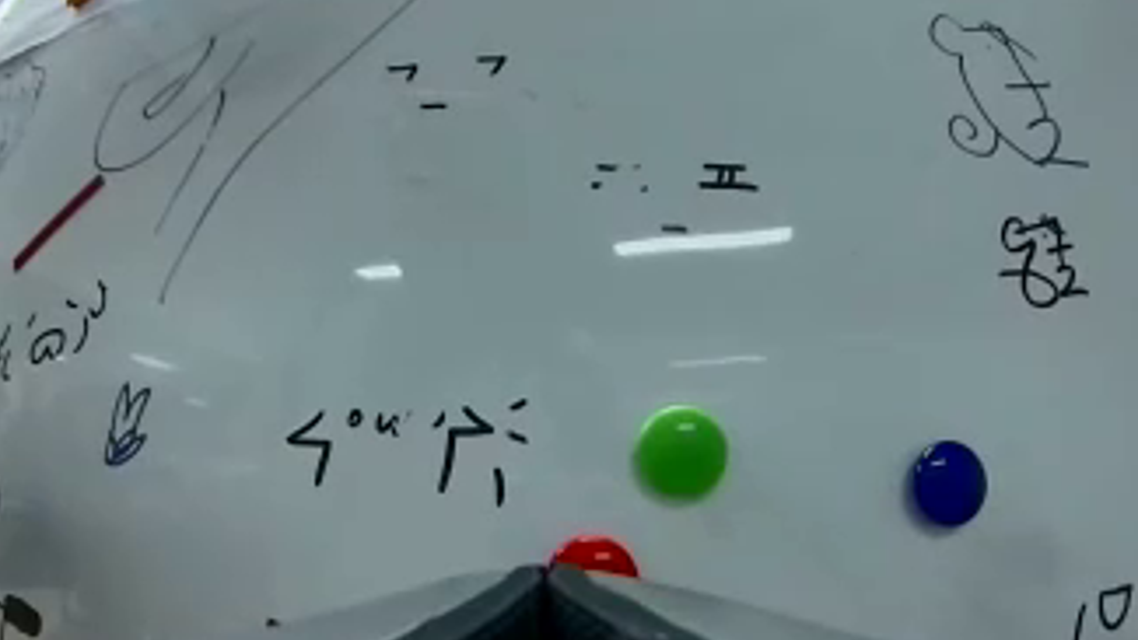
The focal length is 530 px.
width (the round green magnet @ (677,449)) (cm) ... 3.0
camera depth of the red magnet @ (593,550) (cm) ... 16.0
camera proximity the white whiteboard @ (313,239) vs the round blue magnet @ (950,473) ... round blue magnet
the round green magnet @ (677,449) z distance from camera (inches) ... 6.5
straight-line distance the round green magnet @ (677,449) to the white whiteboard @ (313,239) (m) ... 0.168
